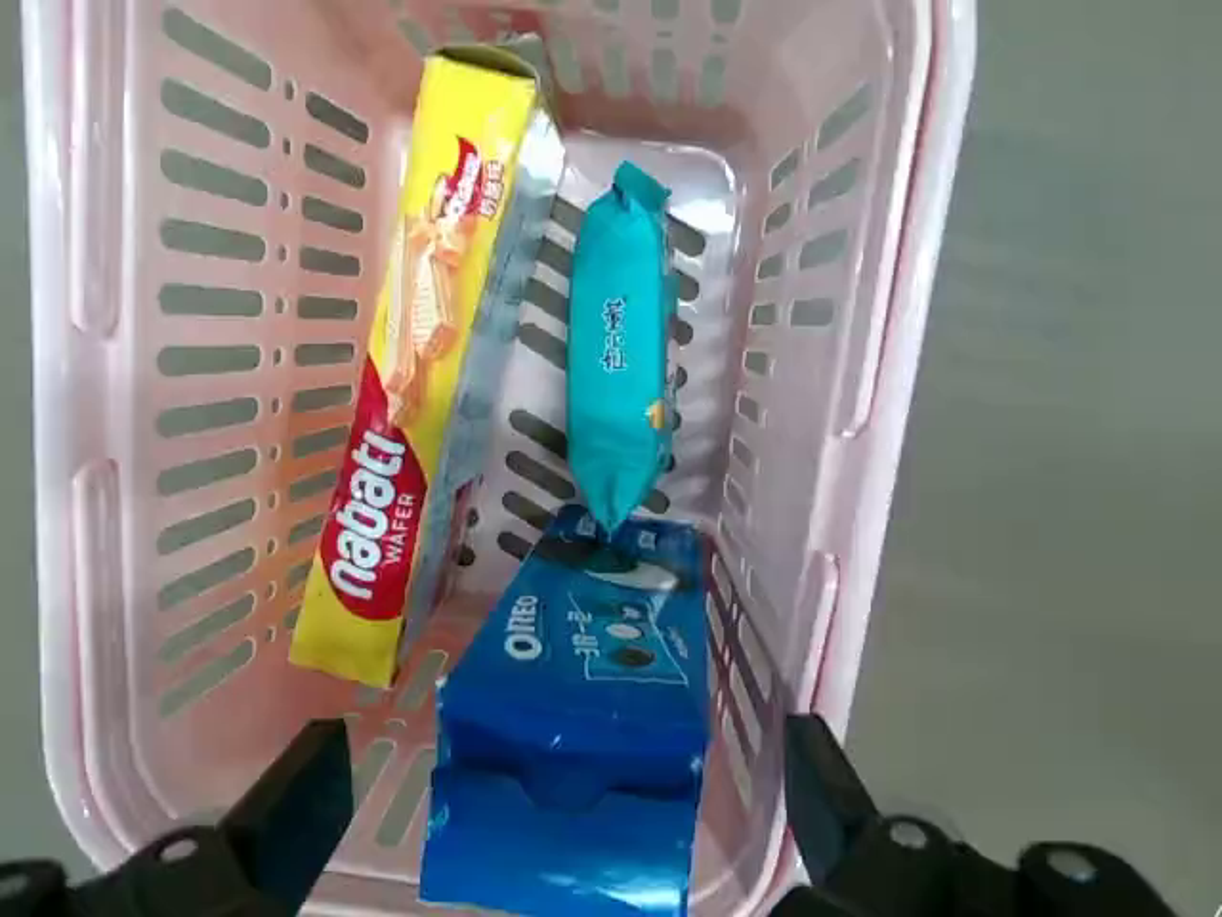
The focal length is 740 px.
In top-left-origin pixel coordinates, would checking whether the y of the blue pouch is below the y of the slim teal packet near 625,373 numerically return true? no
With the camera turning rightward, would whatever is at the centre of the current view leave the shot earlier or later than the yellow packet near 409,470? later
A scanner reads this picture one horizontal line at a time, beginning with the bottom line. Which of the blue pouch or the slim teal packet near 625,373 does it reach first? the blue pouch
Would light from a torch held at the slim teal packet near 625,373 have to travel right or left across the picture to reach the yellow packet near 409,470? left
